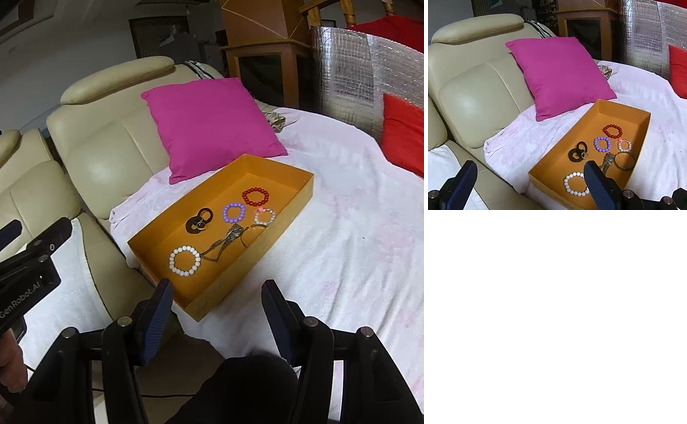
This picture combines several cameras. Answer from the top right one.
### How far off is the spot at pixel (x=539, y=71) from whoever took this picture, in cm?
It's 56.7 centimeters away.

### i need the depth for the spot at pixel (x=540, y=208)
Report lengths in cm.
Roughly 31.2 centimeters from the viewpoint.

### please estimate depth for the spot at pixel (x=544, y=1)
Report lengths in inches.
It's roughly 156.5 inches from the lens.

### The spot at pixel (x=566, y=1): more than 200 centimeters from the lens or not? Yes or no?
No.

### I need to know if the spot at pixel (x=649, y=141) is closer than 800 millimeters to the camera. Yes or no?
Yes.

